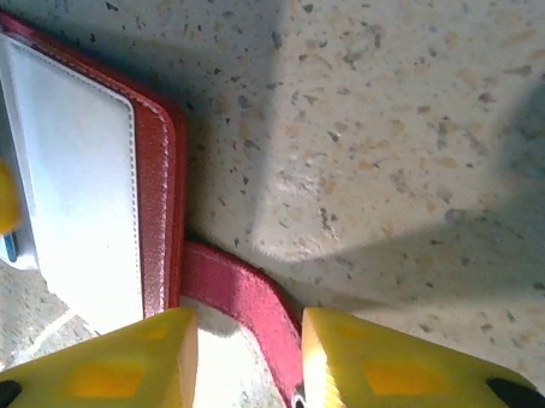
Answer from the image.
Q: Tell me whether the grey pocket at (84, 200) needs to go down or up in the image to reach the thin red strap at (243, 299).
A: down
Q: In comparison with the grey pocket at (84, 200), is the thin red strap at (243, 299) positioned left or right in the photo?
A: right
Q: Is it true that advancing the gripper 60 millimeters would make its fingertips overshoot the thin red strap at (243, 299)? Answer yes or no.
A: yes
